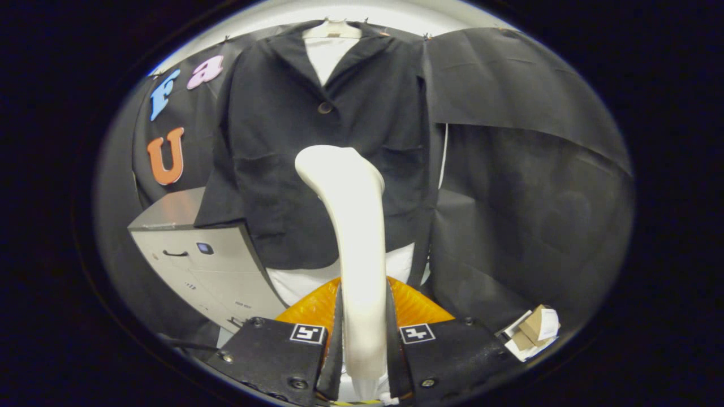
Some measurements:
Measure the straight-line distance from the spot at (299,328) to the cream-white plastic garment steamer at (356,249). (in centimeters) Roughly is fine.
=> 7 cm
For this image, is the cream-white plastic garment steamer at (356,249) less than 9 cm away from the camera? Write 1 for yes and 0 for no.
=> 0
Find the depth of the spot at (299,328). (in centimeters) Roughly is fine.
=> Approximately 6 cm.
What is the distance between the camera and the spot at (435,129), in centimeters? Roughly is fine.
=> 78 cm.
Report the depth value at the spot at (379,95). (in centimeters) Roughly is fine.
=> 28 cm or so.
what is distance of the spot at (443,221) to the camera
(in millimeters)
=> The spot at (443,221) sits about 952 mm away.
